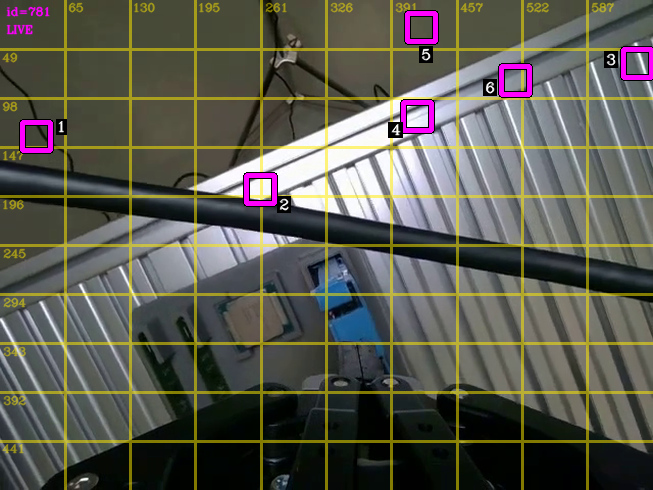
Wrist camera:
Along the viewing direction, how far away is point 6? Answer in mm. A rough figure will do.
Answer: 342 mm
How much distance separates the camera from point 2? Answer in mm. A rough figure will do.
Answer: 348 mm
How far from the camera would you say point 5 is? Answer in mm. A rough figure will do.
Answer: 1144 mm
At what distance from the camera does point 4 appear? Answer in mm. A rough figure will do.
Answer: 344 mm
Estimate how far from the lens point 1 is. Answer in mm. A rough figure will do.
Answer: 1150 mm
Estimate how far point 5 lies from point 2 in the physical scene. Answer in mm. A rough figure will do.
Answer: 1043 mm
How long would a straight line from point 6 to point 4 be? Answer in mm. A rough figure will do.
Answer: 90 mm
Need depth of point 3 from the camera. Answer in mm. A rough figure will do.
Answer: 343 mm
